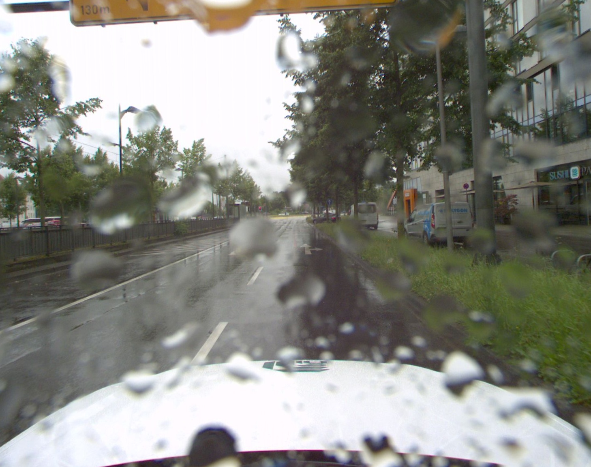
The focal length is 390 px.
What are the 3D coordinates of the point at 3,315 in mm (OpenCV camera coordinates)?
(-7668, 2116, 10307)

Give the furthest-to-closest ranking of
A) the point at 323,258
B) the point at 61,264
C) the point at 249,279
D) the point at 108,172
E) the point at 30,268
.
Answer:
the point at 108,172 → the point at 323,258 → the point at 61,264 → the point at 30,268 → the point at 249,279

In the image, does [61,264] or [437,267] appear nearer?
[437,267]

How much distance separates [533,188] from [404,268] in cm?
2138

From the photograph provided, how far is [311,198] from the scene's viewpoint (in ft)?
201

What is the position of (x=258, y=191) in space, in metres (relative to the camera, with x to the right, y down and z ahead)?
(-6.85, -7.65, 72.06)

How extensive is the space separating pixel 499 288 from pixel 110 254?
45.7 feet

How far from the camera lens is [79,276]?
13.8 metres

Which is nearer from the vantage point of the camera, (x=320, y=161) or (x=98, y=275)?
(x=98, y=275)

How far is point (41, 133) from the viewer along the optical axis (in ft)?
42.4

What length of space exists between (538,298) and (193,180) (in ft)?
97.0

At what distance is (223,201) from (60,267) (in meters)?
36.5

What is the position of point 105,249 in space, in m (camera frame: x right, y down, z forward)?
(-7.65, 0.59, 15.73)

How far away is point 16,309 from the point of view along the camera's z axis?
35.5ft

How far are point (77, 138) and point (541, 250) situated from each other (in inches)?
510

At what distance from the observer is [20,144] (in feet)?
42.5

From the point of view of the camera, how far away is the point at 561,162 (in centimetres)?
2426

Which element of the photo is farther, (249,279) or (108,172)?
(108,172)

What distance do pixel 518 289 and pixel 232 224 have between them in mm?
43921

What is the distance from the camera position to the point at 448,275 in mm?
6741

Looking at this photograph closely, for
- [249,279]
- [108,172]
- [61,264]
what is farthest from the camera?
[108,172]

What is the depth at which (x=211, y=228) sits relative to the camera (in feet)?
118

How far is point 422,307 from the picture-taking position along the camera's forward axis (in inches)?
245
